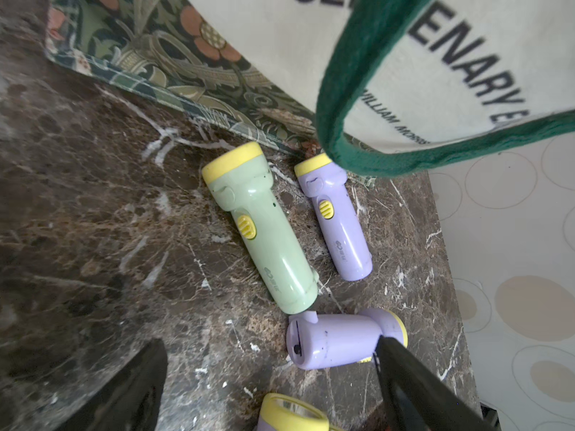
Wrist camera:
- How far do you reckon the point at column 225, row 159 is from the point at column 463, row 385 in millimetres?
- About 519 millimetres.
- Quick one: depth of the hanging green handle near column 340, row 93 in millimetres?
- Its depth is about 83 millimetres.
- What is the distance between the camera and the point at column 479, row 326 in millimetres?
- Looks like 518 millimetres.
